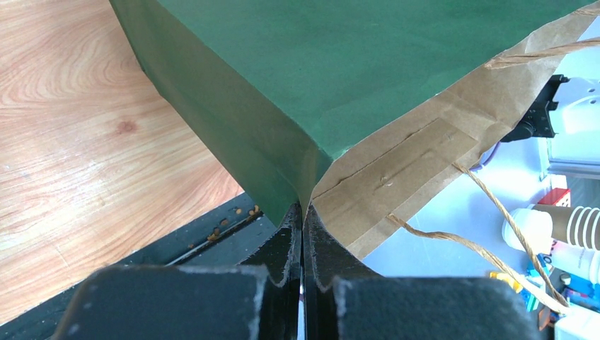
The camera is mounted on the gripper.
The vector from the bag @ 296,78 to the spot at pixel 533,187 has a length of 0.838 m.
The bag @ 296,78 lies at roughly 0.114 m from the camera.
In camera coordinates, the spot at pixel 374,153 has a depth of 0.241 m.
Measured from the camera, the farther of the spot at pixel 73,195 and the spot at pixel 533,187 is the spot at pixel 533,187.
By my estimate, the spot at pixel 456,227 is 0.589 m from the camera.
